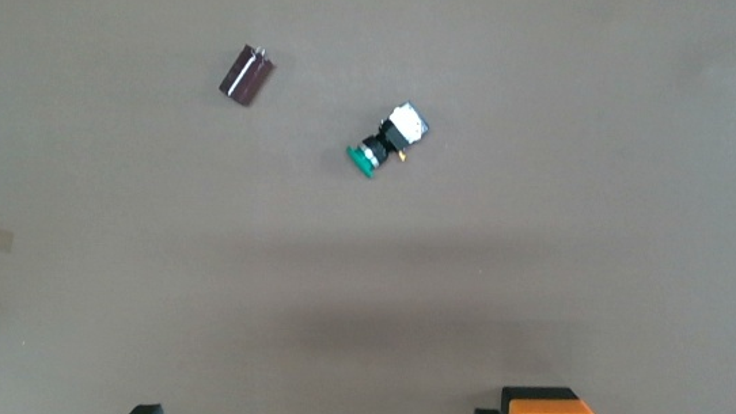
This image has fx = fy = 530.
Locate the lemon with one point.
No lemon in view.

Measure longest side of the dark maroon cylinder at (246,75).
5.7 cm.

